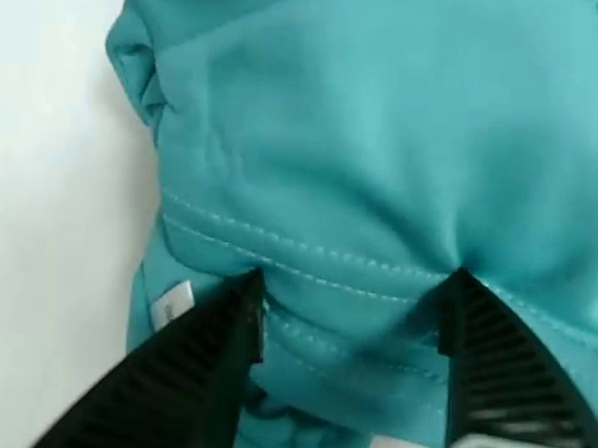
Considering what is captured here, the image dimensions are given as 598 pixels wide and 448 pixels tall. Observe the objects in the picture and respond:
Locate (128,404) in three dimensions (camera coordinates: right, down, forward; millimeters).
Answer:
(-27, 28, 92)

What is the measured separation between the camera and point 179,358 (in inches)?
4.02

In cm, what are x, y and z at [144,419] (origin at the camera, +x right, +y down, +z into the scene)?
(-2.3, 3.0, 8.9)

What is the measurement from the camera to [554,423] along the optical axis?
0.084 metres

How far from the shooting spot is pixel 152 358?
0.101 metres

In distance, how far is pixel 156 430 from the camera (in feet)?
0.285

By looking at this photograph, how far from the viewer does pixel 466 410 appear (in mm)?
87

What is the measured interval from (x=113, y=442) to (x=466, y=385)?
54 mm

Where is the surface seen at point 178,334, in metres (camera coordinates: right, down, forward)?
(-0.023, 0.021, 0.109)

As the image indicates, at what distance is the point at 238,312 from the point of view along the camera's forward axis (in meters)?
0.116

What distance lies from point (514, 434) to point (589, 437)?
10 mm

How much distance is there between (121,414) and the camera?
90 mm

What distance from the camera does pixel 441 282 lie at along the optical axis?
0.417 ft

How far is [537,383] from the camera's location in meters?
0.091
